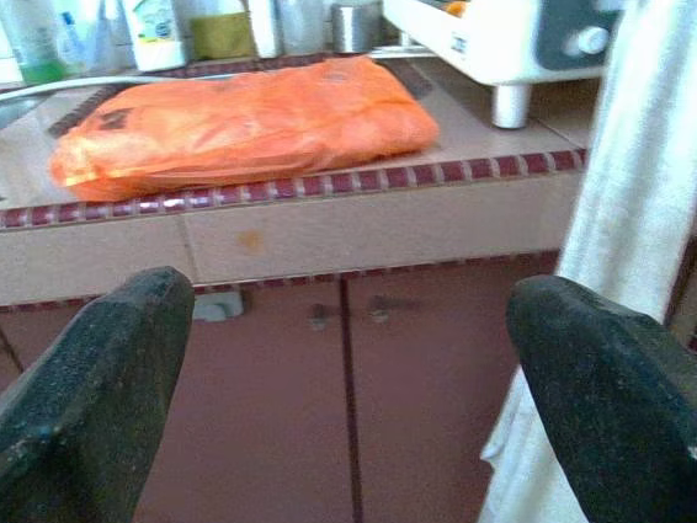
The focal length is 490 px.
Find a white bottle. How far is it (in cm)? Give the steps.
Pixel: (150, 17)
Opposite edges: (128, 23), (175, 14)
Apparent size = √((175 − 128)² + (23 − 14)²) = 48 px
Actual size ≈ 7.1 cm
Distance = focal length × actual size ÷ apparent size = 490 × 7.1 ÷ 48 = 72.5 cm
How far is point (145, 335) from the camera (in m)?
0.07
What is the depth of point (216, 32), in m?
0.78
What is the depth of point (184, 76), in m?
0.75
